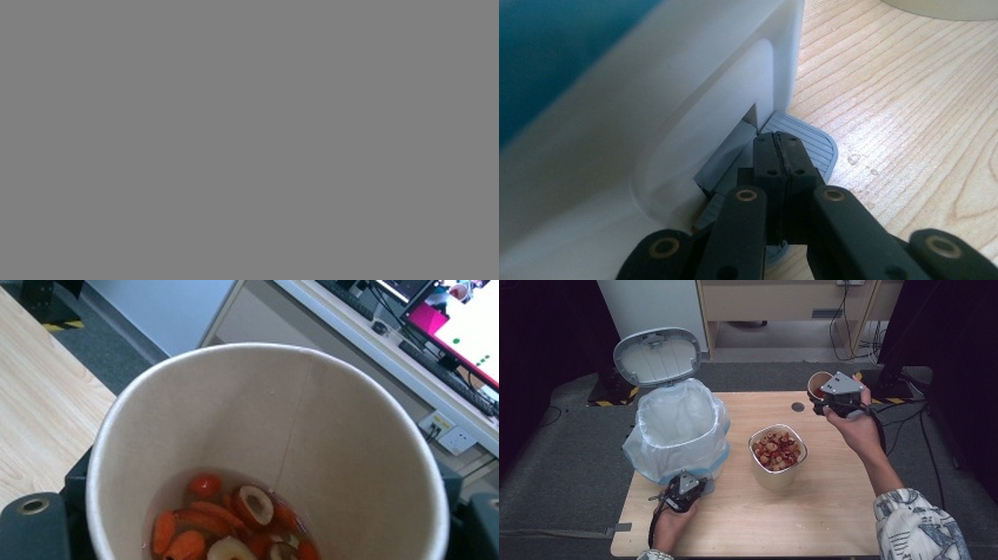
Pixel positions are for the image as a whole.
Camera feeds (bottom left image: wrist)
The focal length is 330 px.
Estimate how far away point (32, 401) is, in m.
0.413
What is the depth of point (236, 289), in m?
1.410
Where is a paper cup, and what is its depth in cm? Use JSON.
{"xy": [269, 463], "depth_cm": 12.7}
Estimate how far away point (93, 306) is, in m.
1.814
